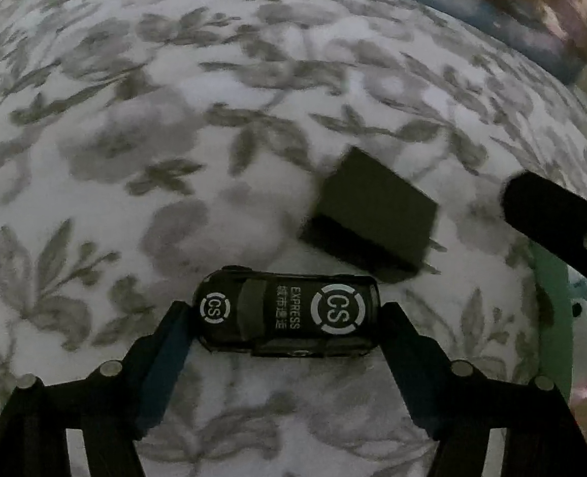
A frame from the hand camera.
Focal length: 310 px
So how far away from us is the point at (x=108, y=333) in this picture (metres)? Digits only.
0.110

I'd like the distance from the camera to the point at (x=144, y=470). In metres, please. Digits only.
0.093

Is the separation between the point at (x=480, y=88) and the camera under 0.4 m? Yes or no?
Yes

